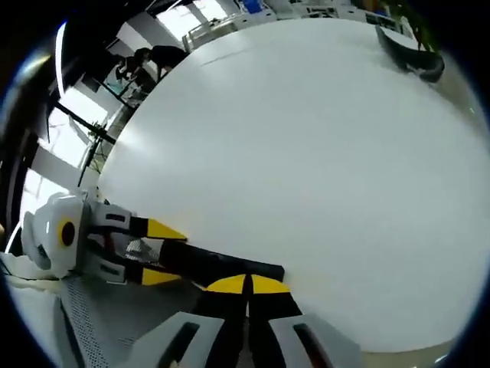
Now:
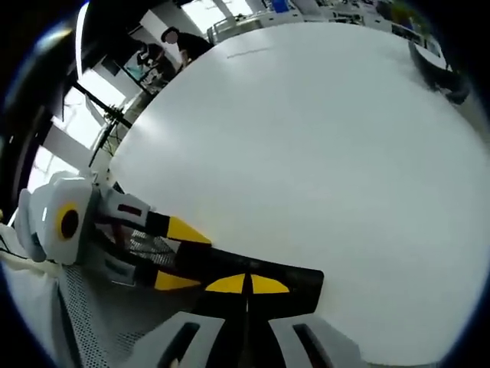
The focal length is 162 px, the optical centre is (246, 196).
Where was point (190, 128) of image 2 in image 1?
[171, 136]
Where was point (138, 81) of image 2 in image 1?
[119, 96]
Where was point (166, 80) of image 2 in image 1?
[146, 92]
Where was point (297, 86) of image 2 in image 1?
[271, 84]
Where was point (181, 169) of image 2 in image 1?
[166, 177]
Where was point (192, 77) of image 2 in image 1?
[171, 86]
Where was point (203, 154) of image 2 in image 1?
[185, 160]
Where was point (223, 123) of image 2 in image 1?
[202, 128]
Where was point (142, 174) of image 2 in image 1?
[129, 186]
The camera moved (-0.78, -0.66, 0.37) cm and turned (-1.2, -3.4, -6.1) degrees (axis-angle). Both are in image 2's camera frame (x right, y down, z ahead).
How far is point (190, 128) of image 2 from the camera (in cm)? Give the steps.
In image 1: (171, 136)
Lens distortion: too large to triangulate
Depth ~ 29.2 cm
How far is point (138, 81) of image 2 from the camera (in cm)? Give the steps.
In image 1: (119, 96)
Lens distortion: too large to triangulate
Depth ~ 107.3 cm
